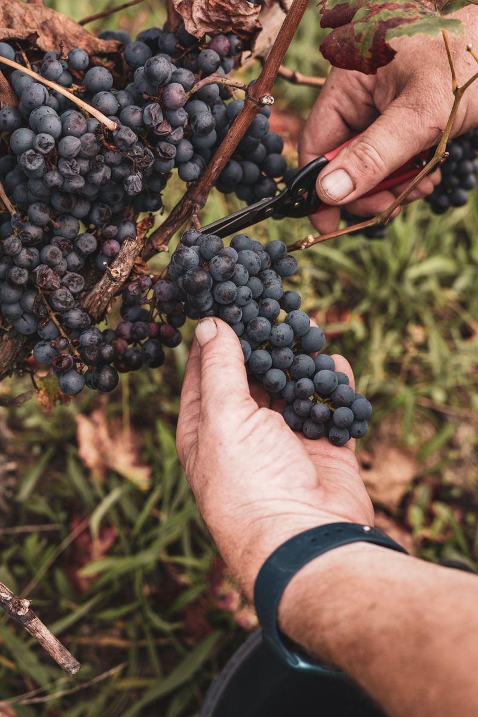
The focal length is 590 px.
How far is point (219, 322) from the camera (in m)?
0.30
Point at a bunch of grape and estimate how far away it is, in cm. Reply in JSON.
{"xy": [266, 328], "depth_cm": 30.2}
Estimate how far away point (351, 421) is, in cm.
31.4
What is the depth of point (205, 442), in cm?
29.6
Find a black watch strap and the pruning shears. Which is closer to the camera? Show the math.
Black watch strap: at (292, 566), depth ≈ 26.2 cm
Pruning shears: at (304, 195), depth ≈ 36.2 cm
Depths: 26.2 < 36.2
Closer to the camera: black watch strap
